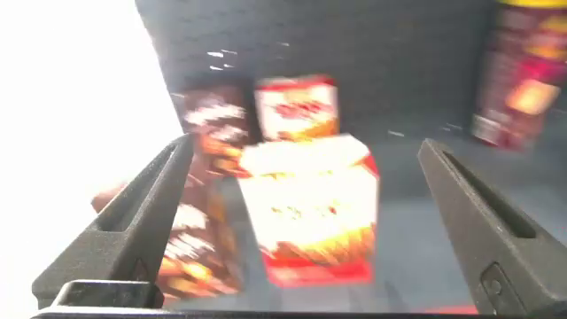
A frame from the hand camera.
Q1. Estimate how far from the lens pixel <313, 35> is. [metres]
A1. Roughly 0.428 m.

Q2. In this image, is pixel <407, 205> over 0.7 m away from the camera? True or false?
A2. False.

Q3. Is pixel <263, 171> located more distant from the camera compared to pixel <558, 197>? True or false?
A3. False.

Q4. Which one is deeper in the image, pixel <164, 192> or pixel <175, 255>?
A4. Pixel <175, 255>.

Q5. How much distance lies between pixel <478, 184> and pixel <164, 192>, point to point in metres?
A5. Roughly 0.100 m.

